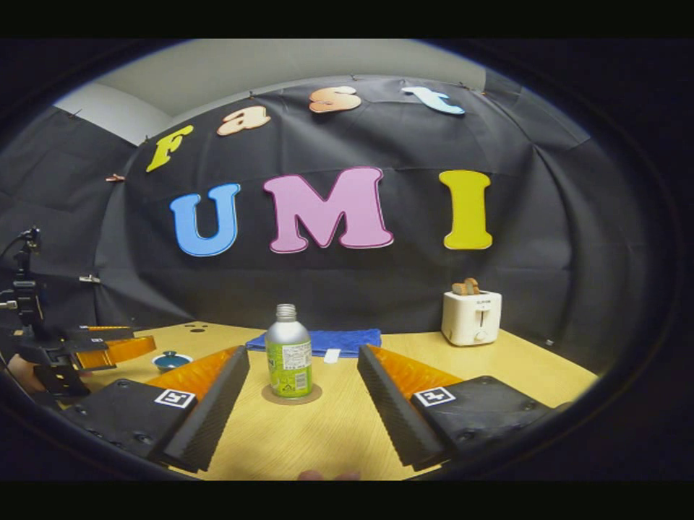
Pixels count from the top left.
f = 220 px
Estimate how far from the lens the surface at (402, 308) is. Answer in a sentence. The surface at (402, 308) sits 25.0 in from the camera.
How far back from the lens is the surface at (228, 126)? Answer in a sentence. The distance between the lens and the surface at (228, 126) is 24.2 in.
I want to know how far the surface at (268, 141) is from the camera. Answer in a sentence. The picture puts the surface at (268, 141) at a depth of 24.2 in.
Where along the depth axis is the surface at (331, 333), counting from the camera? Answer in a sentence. Along the camera's viewing axis, the surface at (331, 333) is 25.1 in out.
